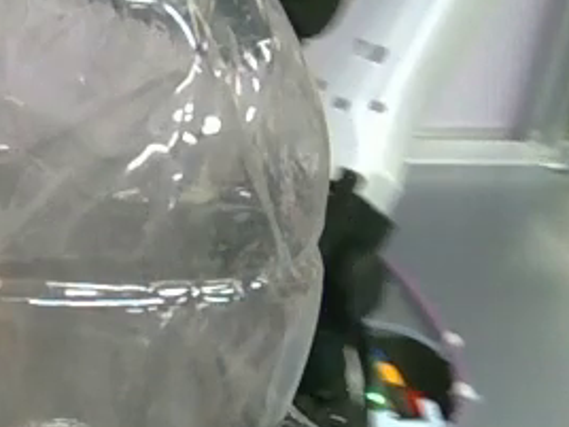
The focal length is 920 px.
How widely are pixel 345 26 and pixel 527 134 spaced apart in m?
0.412

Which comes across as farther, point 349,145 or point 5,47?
point 349,145

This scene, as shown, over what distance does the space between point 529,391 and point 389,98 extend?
224mm

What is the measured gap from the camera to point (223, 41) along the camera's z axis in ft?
0.304

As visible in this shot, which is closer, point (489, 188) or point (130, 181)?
point (130, 181)

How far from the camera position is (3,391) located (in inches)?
3.12

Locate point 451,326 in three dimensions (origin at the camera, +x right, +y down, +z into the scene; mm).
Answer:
(105, 74, 636)

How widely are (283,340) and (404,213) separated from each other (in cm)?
65.2

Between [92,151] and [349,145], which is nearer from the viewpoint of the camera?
[92,151]

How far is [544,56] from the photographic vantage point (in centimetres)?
83.0

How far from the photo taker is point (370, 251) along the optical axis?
0.488 meters

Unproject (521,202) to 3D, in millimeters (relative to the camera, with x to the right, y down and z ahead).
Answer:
(177, -7, 771)

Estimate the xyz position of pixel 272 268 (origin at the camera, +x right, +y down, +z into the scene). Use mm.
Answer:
(-1, 5, 91)

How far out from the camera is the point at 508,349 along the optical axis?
0.623 m

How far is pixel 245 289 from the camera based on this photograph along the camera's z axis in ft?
0.289

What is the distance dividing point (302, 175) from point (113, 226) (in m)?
0.024

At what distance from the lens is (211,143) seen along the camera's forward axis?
0.088 meters

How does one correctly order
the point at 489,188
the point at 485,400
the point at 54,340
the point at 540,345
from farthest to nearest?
the point at 489,188 > the point at 540,345 > the point at 485,400 > the point at 54,340

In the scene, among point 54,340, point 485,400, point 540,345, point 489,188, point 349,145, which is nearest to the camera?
point 54,340

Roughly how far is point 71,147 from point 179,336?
0.78 inches

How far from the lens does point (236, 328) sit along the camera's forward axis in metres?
0.087

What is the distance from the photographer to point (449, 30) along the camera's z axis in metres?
0.481
